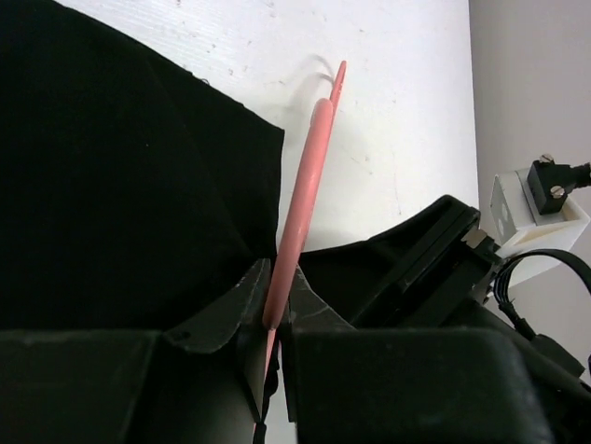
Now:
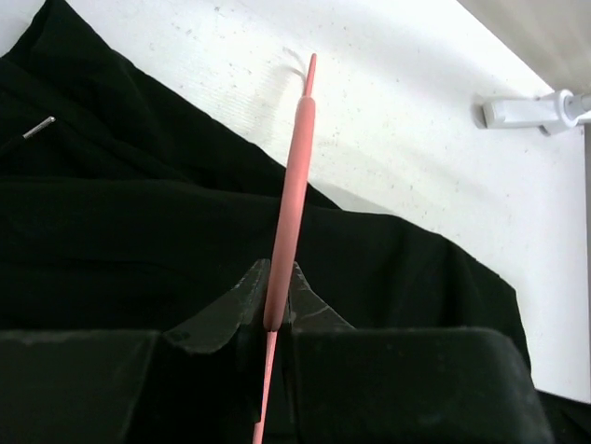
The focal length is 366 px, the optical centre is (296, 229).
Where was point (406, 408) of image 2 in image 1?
on the gripper
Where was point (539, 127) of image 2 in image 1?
out of view
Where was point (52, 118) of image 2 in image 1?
out of view
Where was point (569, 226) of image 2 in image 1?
[451, 77]
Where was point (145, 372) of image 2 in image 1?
on the gripper
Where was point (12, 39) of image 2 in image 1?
out of view
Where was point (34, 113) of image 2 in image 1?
out of view
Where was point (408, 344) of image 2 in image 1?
on the gripper
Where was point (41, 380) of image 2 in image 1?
on the gripper
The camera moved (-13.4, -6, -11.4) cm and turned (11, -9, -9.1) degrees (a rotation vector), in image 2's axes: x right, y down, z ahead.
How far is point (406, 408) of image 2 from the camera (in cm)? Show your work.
In image 1: it moves with the camera, so can't triangulate
Depth by eye ≈ 3.0 cm
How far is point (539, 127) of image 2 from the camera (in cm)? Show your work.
In image 1: out of view, so can't triangulate
Depth by eye ≈ 53.3 cm
